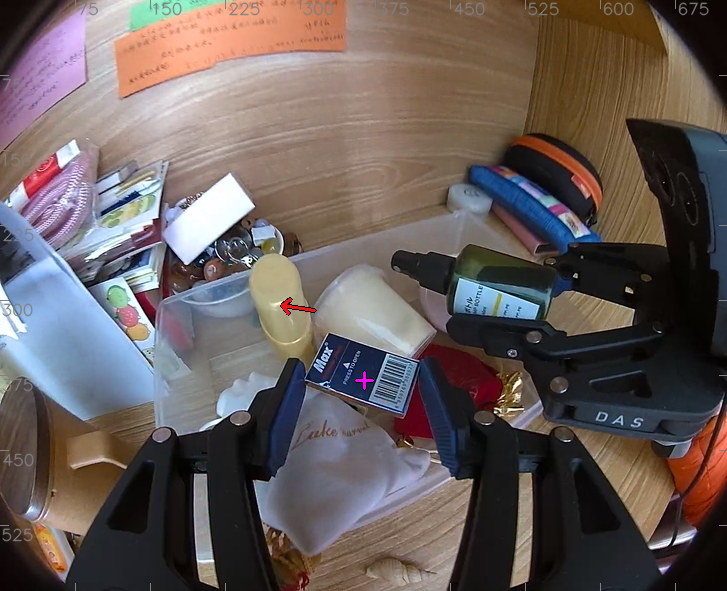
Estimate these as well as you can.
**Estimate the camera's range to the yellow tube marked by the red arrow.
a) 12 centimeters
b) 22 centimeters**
a) 12 centimeters

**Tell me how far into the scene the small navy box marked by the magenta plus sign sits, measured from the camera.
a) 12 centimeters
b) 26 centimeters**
a) 12 centimeters

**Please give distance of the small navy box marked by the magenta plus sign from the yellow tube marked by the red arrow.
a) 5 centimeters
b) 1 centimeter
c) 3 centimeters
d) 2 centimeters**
a) 5 centimeters

